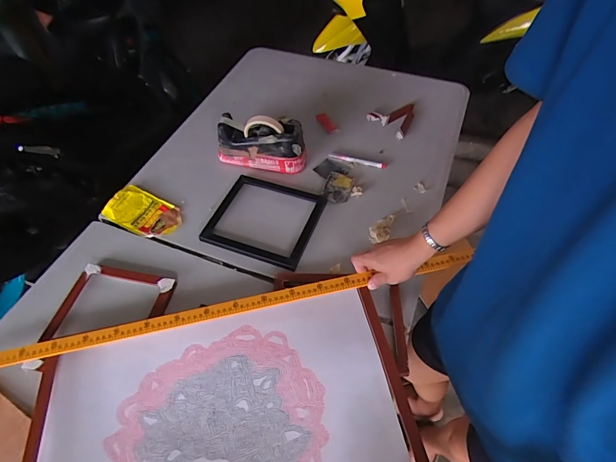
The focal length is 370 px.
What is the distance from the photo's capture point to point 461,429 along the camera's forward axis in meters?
0.731

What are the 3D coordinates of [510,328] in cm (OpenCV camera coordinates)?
(20.0, 9.6, 36.2)

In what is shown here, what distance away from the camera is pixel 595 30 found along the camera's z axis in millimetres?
245

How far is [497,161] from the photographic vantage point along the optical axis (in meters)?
0.449

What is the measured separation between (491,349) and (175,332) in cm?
47.5

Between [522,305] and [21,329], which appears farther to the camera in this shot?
[21,329]

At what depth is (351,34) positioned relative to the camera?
185.3 cm

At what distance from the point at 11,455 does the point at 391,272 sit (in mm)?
629

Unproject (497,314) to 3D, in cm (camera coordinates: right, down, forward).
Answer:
(20.0, 8.8, 38.7)

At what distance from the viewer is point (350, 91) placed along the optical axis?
3.357ft

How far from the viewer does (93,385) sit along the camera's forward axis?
1.906 feet

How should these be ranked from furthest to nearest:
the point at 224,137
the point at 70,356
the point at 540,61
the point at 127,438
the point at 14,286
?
the point at 14,286
the point at 224,137
the point at 70,356
the point at 127,438
the point at 540,61

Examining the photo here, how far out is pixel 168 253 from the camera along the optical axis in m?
0.747

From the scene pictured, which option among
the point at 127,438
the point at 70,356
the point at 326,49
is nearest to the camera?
the point at 127,438

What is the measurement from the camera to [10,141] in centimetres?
121.6

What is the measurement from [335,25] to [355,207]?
1379mm

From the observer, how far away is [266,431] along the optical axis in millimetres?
544

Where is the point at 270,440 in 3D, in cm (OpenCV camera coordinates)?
(-5.6, 30.6, 53.7)

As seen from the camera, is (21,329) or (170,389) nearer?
(170,389)

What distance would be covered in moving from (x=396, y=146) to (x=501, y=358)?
62.4 cm

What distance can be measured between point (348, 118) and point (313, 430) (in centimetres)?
74.2

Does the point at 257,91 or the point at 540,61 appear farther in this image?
the point at 257,91

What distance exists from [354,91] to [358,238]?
48.4cm
